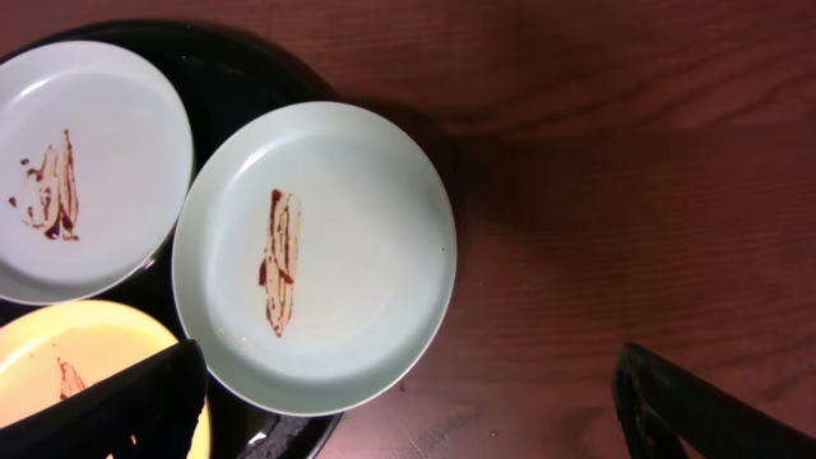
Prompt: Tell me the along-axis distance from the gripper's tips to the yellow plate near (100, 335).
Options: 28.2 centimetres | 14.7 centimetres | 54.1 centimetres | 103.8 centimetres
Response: 14.7 centimetres

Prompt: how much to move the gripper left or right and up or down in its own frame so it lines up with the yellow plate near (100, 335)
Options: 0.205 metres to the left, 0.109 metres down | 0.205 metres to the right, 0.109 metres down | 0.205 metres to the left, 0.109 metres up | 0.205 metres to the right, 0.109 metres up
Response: 0.205 metres to the left, 0.109 metres down

